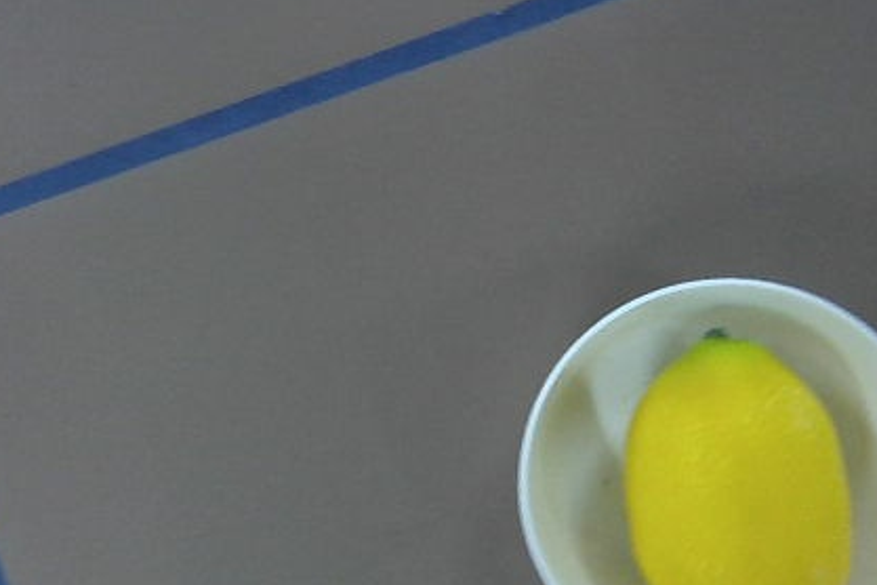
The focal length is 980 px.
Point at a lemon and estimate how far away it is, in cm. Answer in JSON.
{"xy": [737, 474], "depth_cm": 26.8}
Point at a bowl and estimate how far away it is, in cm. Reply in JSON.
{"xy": [573, 508], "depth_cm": 31.0}
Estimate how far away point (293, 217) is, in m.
0.336
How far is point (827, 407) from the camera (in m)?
0.303
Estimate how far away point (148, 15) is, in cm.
34.0
